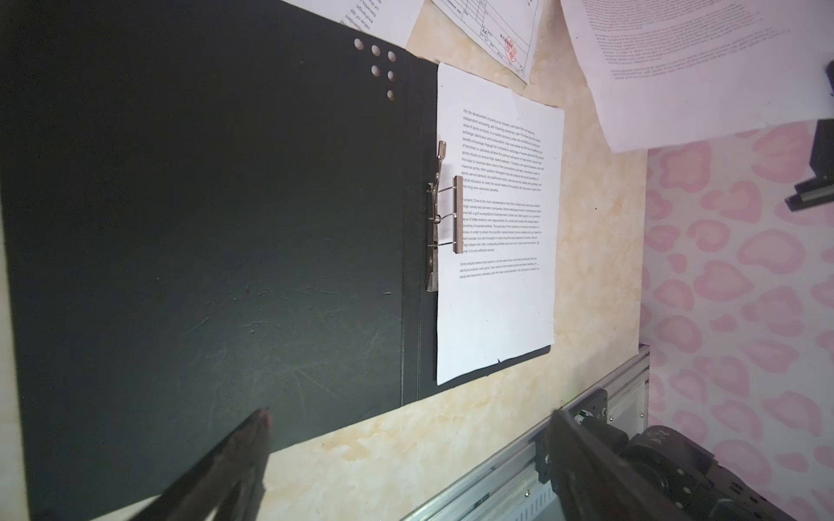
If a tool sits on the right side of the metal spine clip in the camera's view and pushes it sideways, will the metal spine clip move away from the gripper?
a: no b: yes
a
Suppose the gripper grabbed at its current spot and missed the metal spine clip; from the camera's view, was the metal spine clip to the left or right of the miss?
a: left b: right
b
